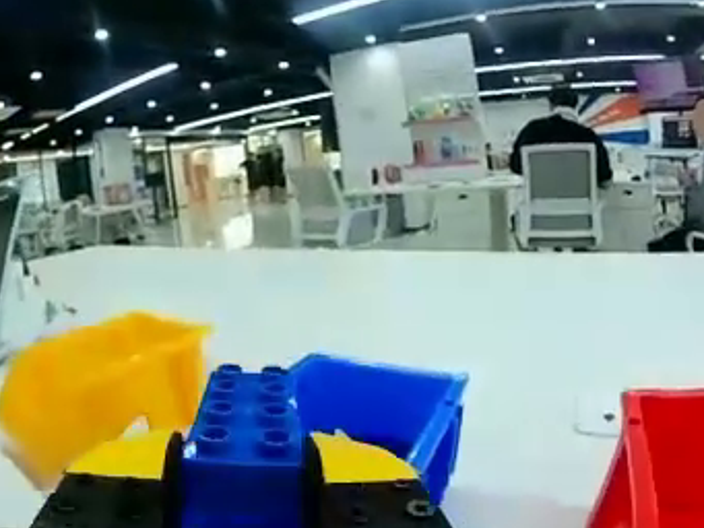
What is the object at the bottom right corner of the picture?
It is a red plastic bin, partly cut off by the edge of the picture.
What's the depth to the blue bin at (407, 403)?
about 0.26 metres
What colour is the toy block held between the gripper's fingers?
Blue
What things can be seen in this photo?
There are plastic bins, a toy building block held in a gripper, a table, office chairs, desks, shelves, ceiling lights and people in the background.
How much distance separates the camera from the surface at (345, 149)?
about 4.80 metres
Which one is less deep in the scene, the blue block at (246, 444) or the surface at (508, 81)?
the blue block at (246, 444)
